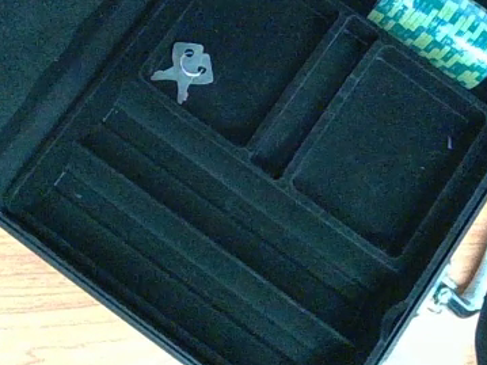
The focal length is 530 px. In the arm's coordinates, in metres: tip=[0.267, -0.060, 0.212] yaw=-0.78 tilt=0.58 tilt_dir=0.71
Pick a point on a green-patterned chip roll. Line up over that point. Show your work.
Green-patterned chip roll: at (421, 10)
Spot straight below the gripper: (215, 246)
Offset right in the picture ≈ 0.102 m
Offset up in the picture ≈ 0.118 m
Picture right, in the arm's axes = (cos(yaw), sin(yaw)) = (cos(-0.78), sin(-0.78)) = (0.711, -0.703)
Picture up, in the arm's axes = (-sin(yaw), cos(yaw)) = (0.703, 0.711)
Move = offset right × picture right + offset up × picture up = 0.102 × (0.711, -0.703) + 0.118 × (0.703, 0.711) = (0.155, 0.012) m
New position = tip + move = (0.267, -0.060) + (0.155, 0.012) = (0.422, -0.048) m
Length of the move = √(0.155² + 0.012²) = 0.155 m
Lined up before moving (within 0.02 m)? 0.155 ≥ 0.02, so no
